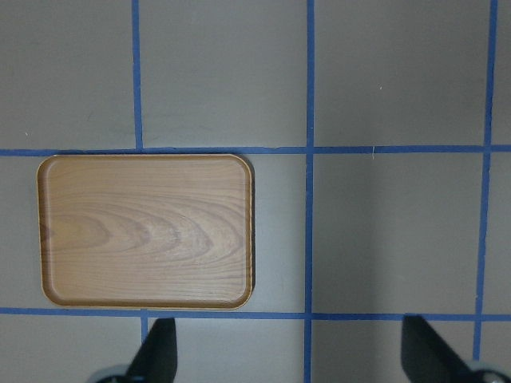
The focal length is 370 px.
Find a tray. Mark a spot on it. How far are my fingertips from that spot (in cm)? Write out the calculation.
Where the fingertips would meet: pixel (286, 325), depth ≈ 16.0 cm
Tray: pixel (142, 230), depth ≈ 53.5 cm
Forward = object depth − fingertip depth = 53.5 − 16.0 = 37.5 cm
Right of the fingertips ≈ -18.1 cm
Down from the fingertips ≈ 0.0 cm
Total distance = √(forward² + right² + down²) = √(37.5² + (-18.1)² + 0.0²) = 41.6 cm
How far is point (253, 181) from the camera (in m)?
0.523
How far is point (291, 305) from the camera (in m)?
0.535
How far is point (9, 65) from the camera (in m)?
0.527
